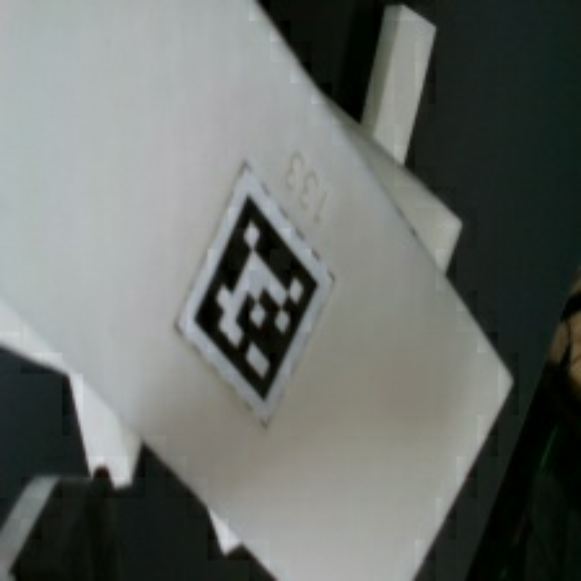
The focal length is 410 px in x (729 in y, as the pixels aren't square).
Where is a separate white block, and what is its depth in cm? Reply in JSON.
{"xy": [405, 40], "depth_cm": 22.0}
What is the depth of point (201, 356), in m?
0.09
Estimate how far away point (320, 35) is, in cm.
24.5
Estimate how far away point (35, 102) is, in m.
0.08
